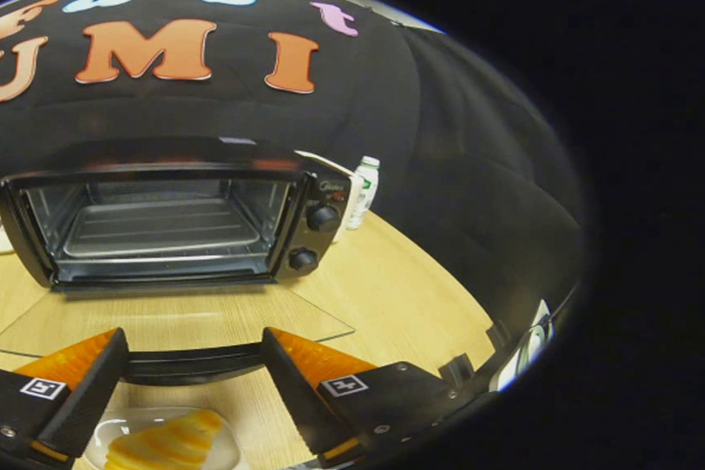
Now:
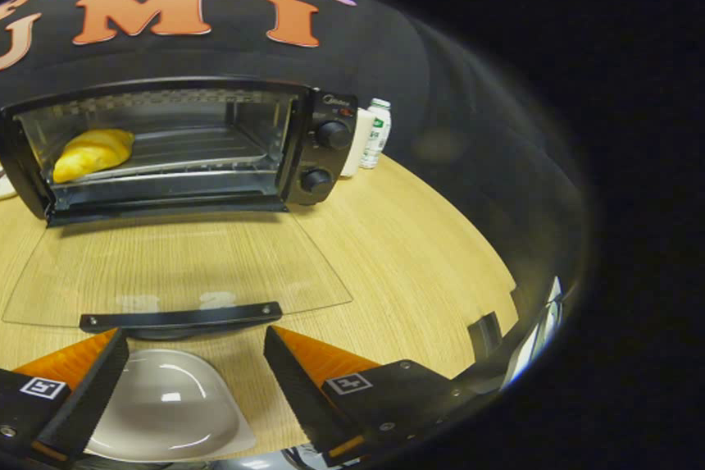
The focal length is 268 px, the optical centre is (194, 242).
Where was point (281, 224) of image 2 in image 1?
[269, 295]
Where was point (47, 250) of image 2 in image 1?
[52, 312]
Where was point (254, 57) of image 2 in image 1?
[250, 106]
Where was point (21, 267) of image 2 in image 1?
[25, 328]
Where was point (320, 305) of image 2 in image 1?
hidden
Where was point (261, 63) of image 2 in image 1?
[257, 114]
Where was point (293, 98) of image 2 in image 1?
[290, 184]
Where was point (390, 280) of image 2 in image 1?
[368, 342]
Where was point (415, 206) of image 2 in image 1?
[397, 263]
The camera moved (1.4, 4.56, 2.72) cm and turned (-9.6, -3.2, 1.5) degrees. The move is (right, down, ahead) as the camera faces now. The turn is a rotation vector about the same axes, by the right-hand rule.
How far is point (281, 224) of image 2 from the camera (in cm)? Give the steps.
Same point in image 1: (269, 295)
Lens distortion: too large to triangulate
Estimated depth: about 33.1 cm
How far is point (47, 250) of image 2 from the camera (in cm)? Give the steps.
Same point in image 1: (52, 312)
Lens distortion: too large to triangulate
Estimated depth: about 29.2 cm
